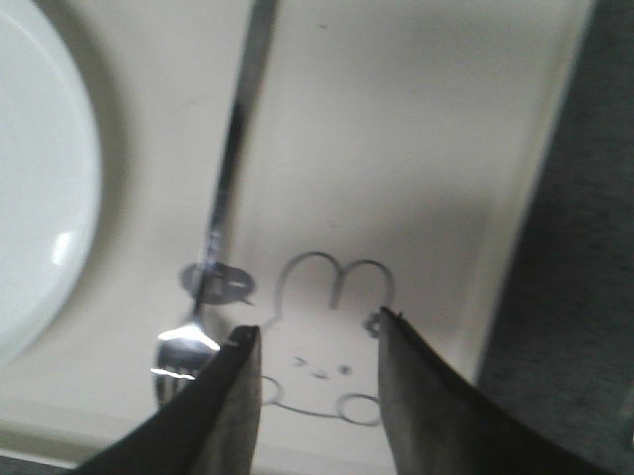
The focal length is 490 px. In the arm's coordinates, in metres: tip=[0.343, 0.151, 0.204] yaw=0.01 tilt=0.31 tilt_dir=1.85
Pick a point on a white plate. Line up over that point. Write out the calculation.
White plate: at (50, 150)
Where the gripper would land: (342, 288)
Offset right in the picture ≈ -0.115 m
Offset up in the picture ≈ 0.060 m
Picture right, in the arm's axes = (cos(yaw), sin(yaw)) = (cos(0.01), sin(0.01)) = (1.000, 0.010)
Picture up, in the arm's axes = (-sin(yaw), cos(yaw)) = (-0.010, 1.000)
Move = offset right · picture right + offset up · picture up = -0.115 · (1.000, 0.010) + 0.060 · (-0.010, 1.000) = (-0.116, 0.059) m
New position = tip + move = (0.343, 0.151) + (-0.116, 0.059) = (0.227, 0.210) m
Length of the move = √((-0.116)² + 0.059²) = 0.130 m
Lined up to begin with (within 0.02 m)? 0.130 ≥ 0.02, so no
